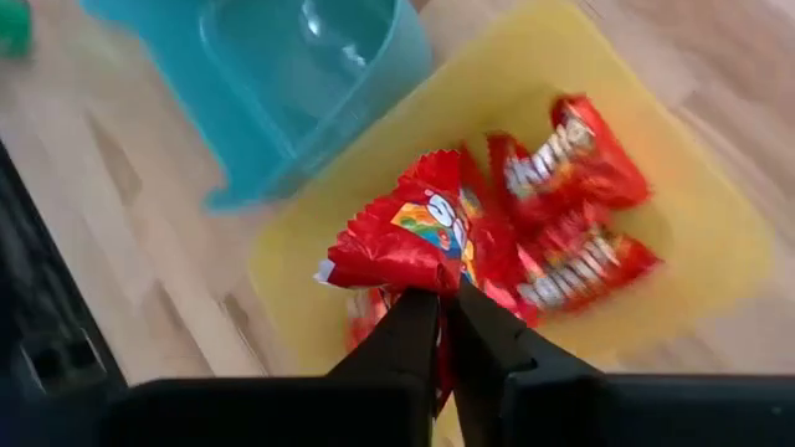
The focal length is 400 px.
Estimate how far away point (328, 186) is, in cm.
19.2
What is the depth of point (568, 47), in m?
0.157
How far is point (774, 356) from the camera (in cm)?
17.3
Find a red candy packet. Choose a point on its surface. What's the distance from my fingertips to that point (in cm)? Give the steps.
Where the fingertips would meet: at (444, 291), depth ~ 10.9 cm
Red candy packet: at (580, 169), depth ~ 16.2 cm
Forward = object depth - fingertip depth = 16.2 - 10.9 = 5.3 cm
Right of the fingertips ~ 6.0 cm
Down from the fingertips ~ -4.0 cm
Straight-line distance = sqrt(forward**2 + right**2 + down**2) = sqrt(5.3**2 + 6.0**2 + (-4.0)**2) = 8.9 cm
